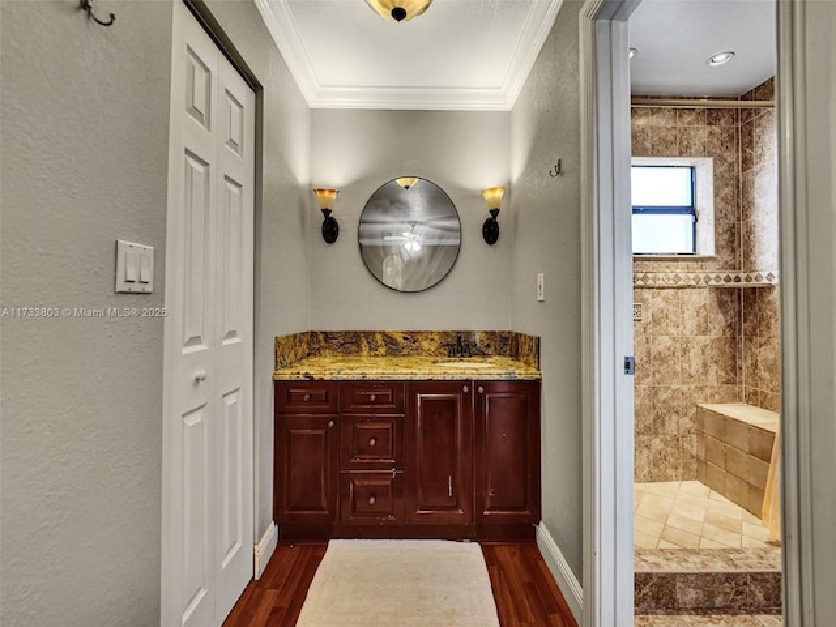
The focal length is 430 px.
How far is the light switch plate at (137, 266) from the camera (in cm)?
106.2
